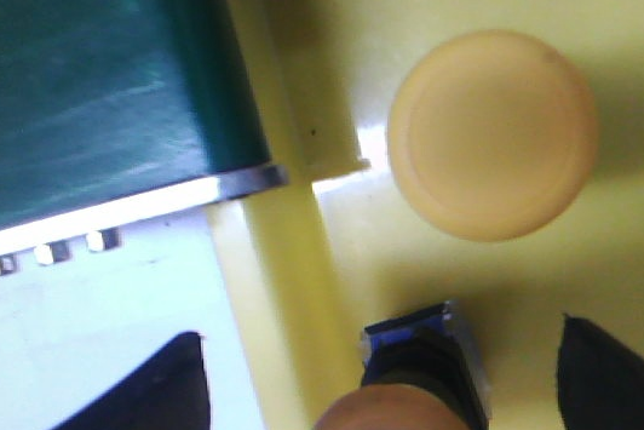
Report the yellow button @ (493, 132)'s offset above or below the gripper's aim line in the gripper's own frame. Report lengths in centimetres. up by 4.5
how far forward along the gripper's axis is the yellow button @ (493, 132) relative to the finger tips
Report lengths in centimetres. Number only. 1.1
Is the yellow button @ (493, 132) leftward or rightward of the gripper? right
